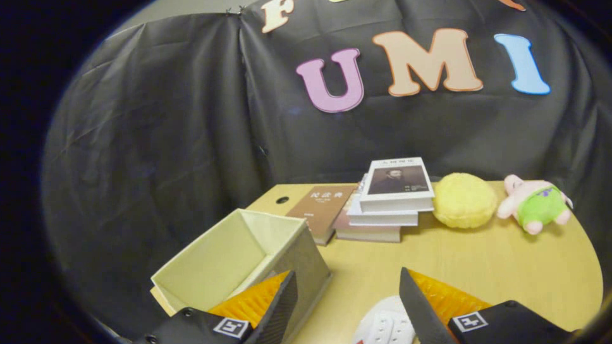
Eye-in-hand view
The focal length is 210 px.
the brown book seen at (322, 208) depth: 58.7cm
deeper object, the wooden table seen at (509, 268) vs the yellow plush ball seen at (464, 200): the yellow plush ball
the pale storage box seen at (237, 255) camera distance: 41.6cm
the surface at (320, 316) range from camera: 28.1cm
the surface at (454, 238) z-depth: 34.4cm
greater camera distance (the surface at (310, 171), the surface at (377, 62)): the surface at (310, 171)
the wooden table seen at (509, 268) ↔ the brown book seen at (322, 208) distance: 50.9cm
